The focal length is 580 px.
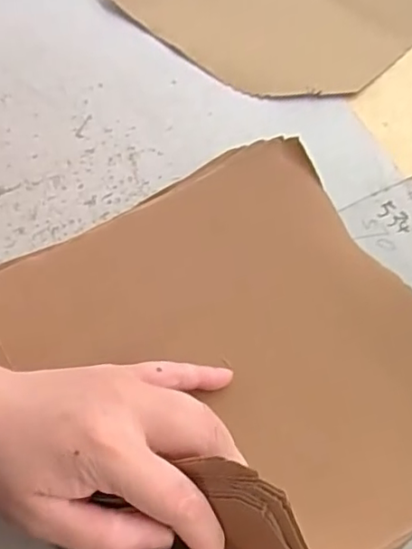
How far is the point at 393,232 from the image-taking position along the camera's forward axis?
422 millimetres

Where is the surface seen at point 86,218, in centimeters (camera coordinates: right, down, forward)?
(-8.4, -3.5, 41.4)

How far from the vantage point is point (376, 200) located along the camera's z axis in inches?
17.04

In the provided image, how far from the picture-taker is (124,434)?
0.23 metres

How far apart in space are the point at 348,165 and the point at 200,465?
282mm

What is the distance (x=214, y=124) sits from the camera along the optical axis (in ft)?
1.52

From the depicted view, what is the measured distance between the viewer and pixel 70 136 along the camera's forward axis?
45.1cm

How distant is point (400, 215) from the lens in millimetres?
429

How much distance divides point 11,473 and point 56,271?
148 mm

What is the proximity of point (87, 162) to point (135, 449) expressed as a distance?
0.860ft

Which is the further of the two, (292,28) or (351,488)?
(292,28)

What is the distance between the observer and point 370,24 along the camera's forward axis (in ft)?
1.72

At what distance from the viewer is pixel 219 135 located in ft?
1.50

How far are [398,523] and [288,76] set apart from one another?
0.34 metres

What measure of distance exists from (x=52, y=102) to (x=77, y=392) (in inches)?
11.39

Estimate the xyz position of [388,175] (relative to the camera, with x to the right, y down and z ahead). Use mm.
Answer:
(124, -63, 450)

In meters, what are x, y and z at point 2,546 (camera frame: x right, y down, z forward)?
(-0.112, 0.148, 0.288)

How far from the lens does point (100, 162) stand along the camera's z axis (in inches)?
17.29

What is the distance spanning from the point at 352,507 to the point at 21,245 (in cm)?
26.6
